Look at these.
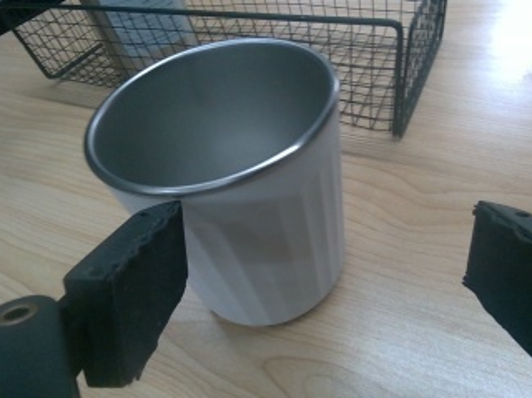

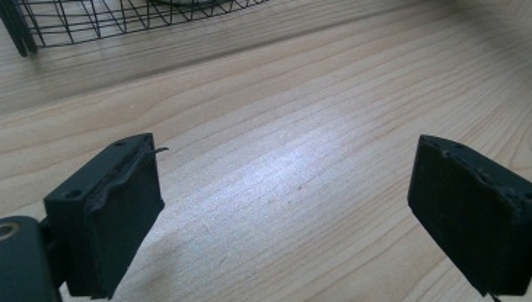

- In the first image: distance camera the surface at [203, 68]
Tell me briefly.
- Estimated at 15.7 cm.
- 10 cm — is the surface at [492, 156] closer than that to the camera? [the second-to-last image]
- No
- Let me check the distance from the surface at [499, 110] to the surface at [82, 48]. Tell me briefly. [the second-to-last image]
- roughly 46.0 cm
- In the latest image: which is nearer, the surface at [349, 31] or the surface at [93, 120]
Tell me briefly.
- Should be the surface at [93, 120].
